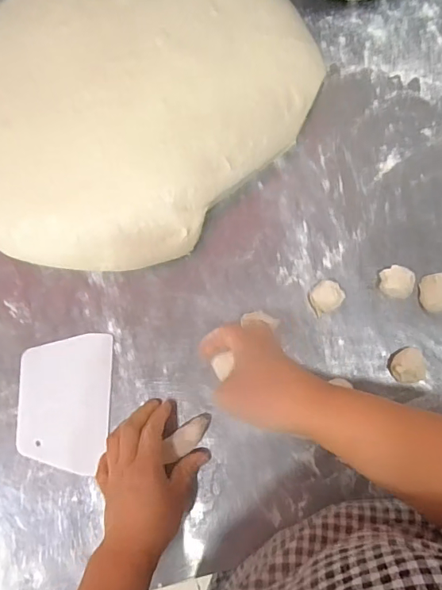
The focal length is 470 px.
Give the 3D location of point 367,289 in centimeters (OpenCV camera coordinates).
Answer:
(15.5, -0.5, 49.8)

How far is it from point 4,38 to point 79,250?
0.246 metres

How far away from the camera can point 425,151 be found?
51.8 cm

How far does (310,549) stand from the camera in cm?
32.9

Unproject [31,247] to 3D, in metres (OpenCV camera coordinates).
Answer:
(-0.200, -0.048, 0.509)

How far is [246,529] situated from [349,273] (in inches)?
11.37

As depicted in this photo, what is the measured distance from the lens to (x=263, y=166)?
0.517 metres

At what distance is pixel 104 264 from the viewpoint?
501 millimetres

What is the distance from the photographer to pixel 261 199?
0.525 metres

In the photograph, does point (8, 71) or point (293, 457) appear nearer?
point (293, 457)

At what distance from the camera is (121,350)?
50.7cm

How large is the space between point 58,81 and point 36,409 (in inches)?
13.35

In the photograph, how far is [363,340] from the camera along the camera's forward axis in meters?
0.491

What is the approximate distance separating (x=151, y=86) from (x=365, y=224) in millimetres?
258

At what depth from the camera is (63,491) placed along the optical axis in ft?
1.595

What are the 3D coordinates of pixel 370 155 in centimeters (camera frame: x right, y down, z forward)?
(16.0, -14.7, 52.4)

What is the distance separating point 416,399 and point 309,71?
35.6 cm

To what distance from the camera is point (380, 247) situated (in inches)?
19.94

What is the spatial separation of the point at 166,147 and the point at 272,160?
11.2 cm
